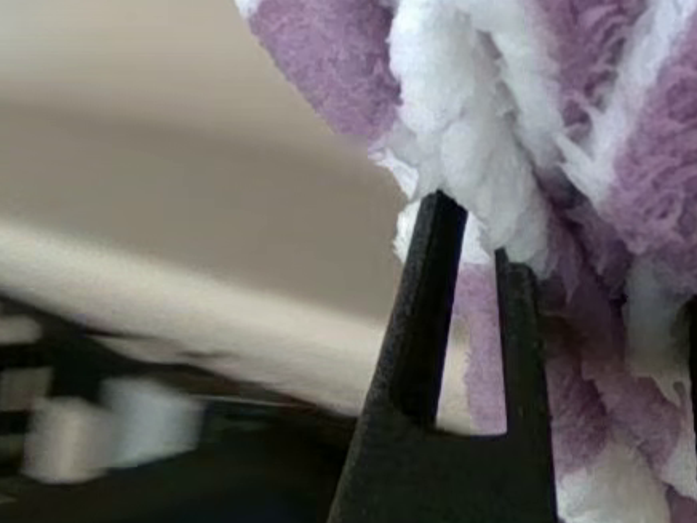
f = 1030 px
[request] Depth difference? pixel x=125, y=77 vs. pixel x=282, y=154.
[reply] Around 7.5 cm.
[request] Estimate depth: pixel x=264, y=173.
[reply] Around 50.7 cm.
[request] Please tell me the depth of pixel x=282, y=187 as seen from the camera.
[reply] Around 49.4 cm.
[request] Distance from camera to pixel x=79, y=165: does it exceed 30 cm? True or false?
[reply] True.
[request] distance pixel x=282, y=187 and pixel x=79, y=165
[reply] Around 11.8 cm.
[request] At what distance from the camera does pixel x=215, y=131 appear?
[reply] Around 53.3 cm.
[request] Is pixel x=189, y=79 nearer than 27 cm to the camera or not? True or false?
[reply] False.
